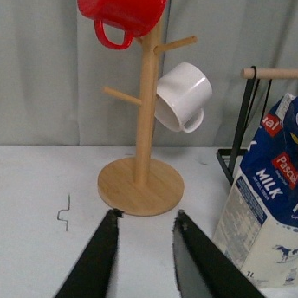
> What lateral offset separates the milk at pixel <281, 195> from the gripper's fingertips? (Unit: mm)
right 151 millimeters
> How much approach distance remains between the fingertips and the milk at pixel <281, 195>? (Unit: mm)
172 millimeters
